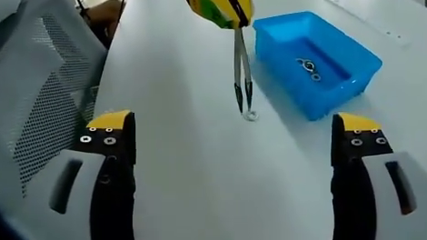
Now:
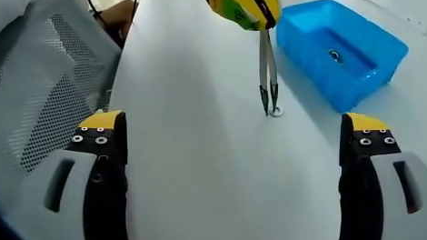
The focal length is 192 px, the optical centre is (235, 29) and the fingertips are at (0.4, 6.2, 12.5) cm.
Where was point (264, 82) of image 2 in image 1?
[238, 79]
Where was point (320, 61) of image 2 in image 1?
[295, 70]
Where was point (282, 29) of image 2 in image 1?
[260, 39]
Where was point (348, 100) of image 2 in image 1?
[320, 109]
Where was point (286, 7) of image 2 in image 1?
[266, 18]
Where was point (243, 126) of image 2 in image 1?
[220, 128]
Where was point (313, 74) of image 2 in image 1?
[288, 82]
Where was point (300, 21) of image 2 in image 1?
[278, 31]
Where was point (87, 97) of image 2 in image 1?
[73, 94]
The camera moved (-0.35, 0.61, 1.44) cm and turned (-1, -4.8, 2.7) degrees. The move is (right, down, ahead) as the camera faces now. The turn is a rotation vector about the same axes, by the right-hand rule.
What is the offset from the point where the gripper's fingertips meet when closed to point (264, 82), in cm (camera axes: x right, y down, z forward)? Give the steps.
In image 1: (238, 79)
Lens distortion: small
With the camera's turn undone = (238, 79) rotated by (1, 4.8, -2.7) degrees = (256, 75)
Disparity in x = 256 - 264 = -8 px, too small to triangulate
Estimated depth ≈ 16.0 cm
Right of the camera ≈ 2.5 cm
Down from the camera ≈ 4.6 cm
From the fingertips = (right, down, depth) - fingertips = (2.5, 4.6, 16.0) - (0.4, 6.2, 12.5) = (2.1, -1.6, 3.5) cm
Would closing now pinch that exact spot? no
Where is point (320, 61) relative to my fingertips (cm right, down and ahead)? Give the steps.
In image 1: (295, 70)
Lens distortion: small
With the camera's turn undone = (295, 70) rotated by (1, 4.8, -2.7) degrees = (315, 64)
Disparity in x = 315 - 320 = -5 px, too small to triangulate
Estimated depth ≈ 18.9 cm
Right of the camera ≈ 9.0 cm
Down from the camera ≈ 3.4 cm
From the fingertips = (right, down, depth) - fingertips = (9.0, 3.4, 18.9) - (0.4, 6.2, 12.5) = (8.6, -2.8, 6.4) cm
Would closing now pinch that exact spot? no
